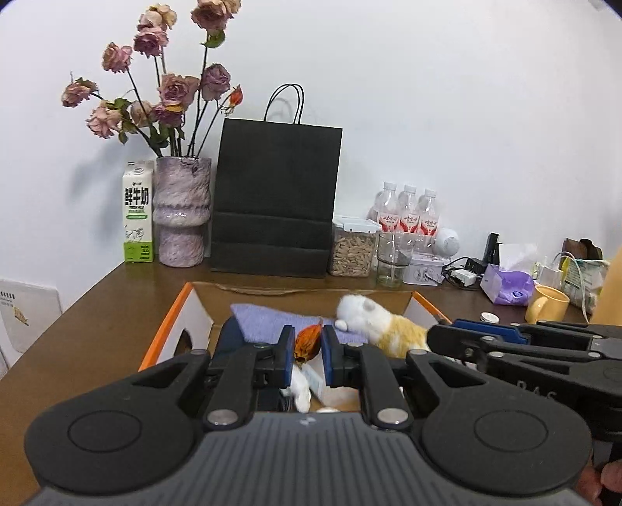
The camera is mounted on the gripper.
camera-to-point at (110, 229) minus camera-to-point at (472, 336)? 50.9 cm
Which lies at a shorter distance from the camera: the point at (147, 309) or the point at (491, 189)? The point at (147, 309)
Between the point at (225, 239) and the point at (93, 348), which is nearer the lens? The point at (93, 348)
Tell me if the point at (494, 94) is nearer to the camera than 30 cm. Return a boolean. False
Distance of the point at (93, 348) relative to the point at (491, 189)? 103.1 cm
